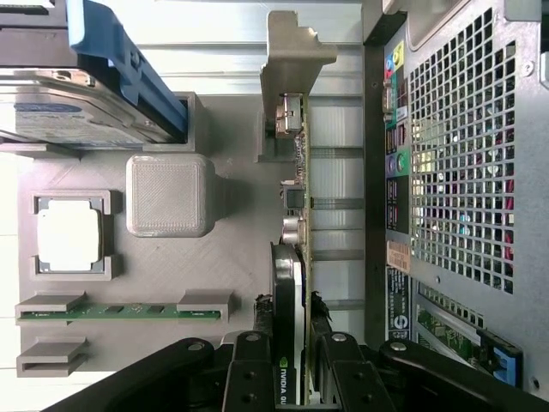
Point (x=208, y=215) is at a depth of 12 centimetres.
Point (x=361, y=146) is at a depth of 26 centimetres.
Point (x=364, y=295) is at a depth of 25 centimetres.
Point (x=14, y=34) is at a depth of 10 centimetres.
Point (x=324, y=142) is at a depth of 26 centimetres.
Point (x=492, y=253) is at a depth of 13 centimetres.
